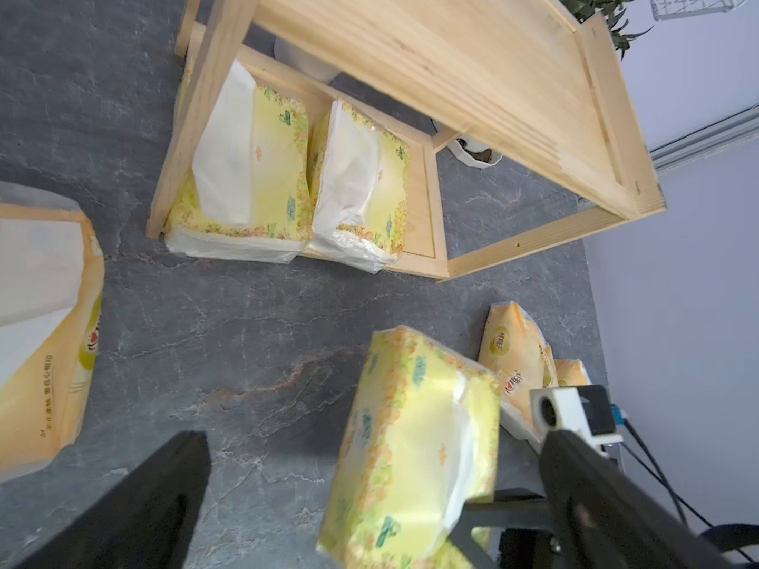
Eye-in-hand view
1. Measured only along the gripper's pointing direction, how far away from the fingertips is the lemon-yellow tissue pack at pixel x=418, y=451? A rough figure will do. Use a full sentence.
Along the gripper's pointing direction, the lemon-yellow tissue pack at pixel x=418, y=451 lies ahead of the fingertips by 70 millimeters.
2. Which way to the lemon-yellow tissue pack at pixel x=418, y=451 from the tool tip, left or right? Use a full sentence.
To grasp the lemon-yellow tissue pack at pixel x=418, y=451, the jaws have to slide right.
